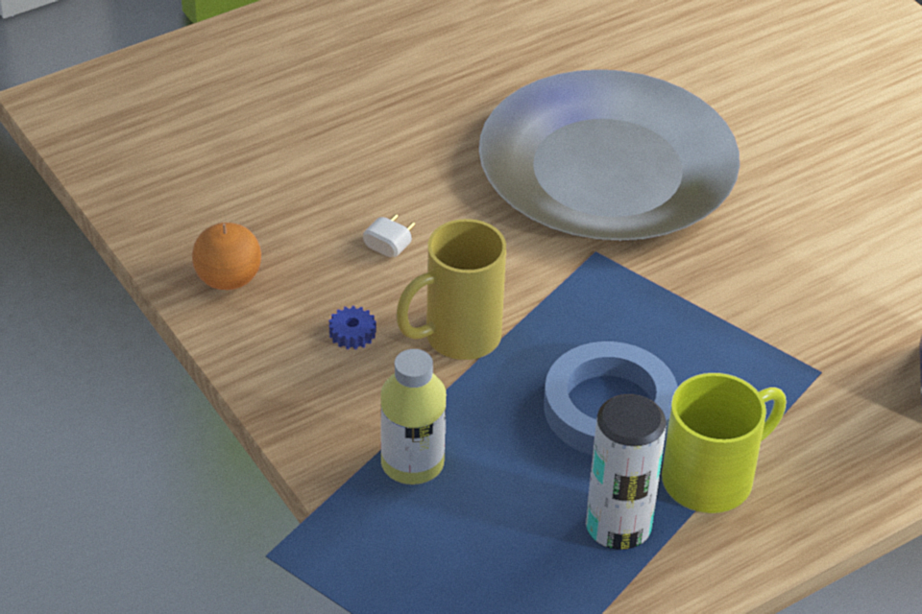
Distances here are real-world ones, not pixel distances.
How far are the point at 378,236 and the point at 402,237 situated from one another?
2.2 cm

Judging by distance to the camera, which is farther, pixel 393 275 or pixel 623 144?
pixel 623 144

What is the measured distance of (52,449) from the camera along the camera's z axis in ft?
8.833

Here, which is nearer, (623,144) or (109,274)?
(623,144)

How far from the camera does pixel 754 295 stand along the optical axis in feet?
6.218

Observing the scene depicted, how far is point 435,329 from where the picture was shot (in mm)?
1816

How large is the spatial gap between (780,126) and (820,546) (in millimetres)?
526

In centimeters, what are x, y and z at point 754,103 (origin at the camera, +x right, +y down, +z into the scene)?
(29.2, -20.3, 209.0)

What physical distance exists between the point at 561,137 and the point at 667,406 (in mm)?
379

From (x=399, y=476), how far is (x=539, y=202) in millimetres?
358

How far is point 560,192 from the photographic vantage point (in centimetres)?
198.2

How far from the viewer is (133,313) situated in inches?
112.98

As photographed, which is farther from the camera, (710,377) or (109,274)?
(109,274)

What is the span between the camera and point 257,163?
79.01 inches

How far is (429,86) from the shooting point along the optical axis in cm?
209.5

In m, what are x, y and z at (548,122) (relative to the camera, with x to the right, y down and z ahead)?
(0.086, -0.180, 2.049)

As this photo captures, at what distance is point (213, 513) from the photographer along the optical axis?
2624 millimetres
